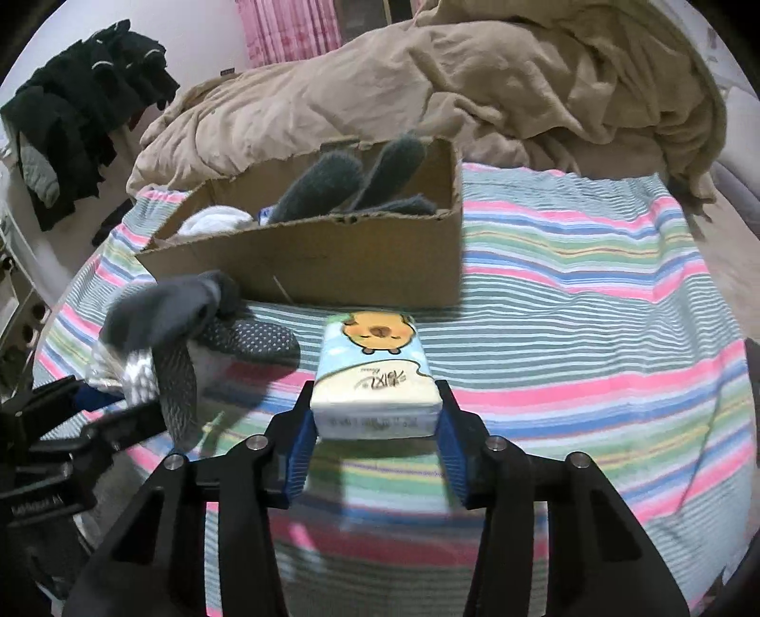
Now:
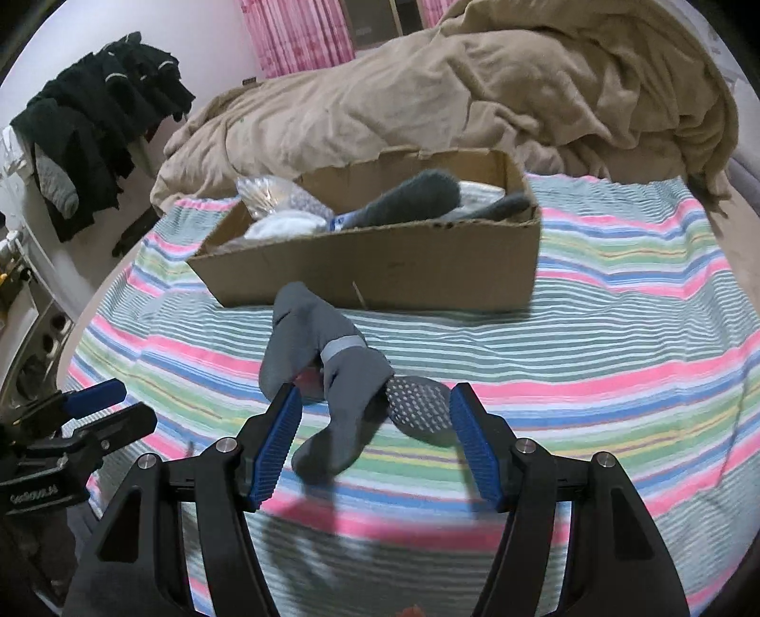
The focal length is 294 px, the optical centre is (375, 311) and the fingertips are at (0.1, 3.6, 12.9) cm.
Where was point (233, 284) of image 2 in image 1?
[174, 277]
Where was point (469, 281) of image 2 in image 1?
[386, 276]
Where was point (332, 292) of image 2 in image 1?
[257, 286]
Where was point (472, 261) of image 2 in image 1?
[384, 255]
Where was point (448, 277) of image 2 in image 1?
[363, 272]
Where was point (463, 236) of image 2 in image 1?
[372, 230]
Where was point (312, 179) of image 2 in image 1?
[258, 172]
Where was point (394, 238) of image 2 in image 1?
[302, 234]
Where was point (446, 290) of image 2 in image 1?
[368, 286]
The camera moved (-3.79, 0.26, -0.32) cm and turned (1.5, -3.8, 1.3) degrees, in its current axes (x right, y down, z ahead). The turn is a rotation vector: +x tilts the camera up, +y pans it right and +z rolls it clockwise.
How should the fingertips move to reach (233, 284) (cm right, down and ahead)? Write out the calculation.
Match in image 1: (174, 277)
Lens distortion: too large to triangulate
Estimated depth ~ 20.9 cm
Right of the camera ~ -11.0 cm
Down from the camera ~ -2.1 cm
From the fingertips = (right, down, depth) - fingertips = (-11.0, -2.1, 20.9) - (0.1, 3.6, 12.9) = (-11.1, -5.7, 8.0) cm
Between the fingers? no
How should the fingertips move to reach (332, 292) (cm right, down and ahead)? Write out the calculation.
Match in image 1: (257, 286)
Lens distortion: too large to triangulate
Estimated depth ~ 19.3 cm
Right of the camera = (x - centre x) * depth / focal length = (332 - 375) * 19.3 / 294 = -2.8 cm
Down from the camera = (y - centre y) * depth / focal length = (292 - 311) * 19.3 / 294 = -1.2 cm
From the fingertips = (right, down, depth) - fingertips = (-2.8, -1.2, 19.3) - (0.1, 3.6, 12.9) = (-2.9, -4.8, 6.4) cm
Between the fingers? no
